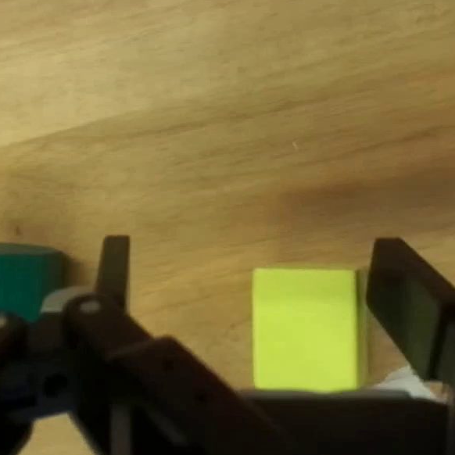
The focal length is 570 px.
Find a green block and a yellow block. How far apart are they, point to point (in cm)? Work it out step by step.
Green block: at (1, 277), depth ≈ 17.6 cm
Yellow block: at (307, 298), depth ≈ 15.7 cm
Offset in the image plane ≈ 8.9 cm
Depth offset = 17.6 − 15.7 = 1.9 cm
Distance = √(offset in the image plane² + depth offset²) = √(8.9² + 1.9²) = 9.1 cm
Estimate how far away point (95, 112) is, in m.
0.208
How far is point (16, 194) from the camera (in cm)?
21.5
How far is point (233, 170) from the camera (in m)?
0.194
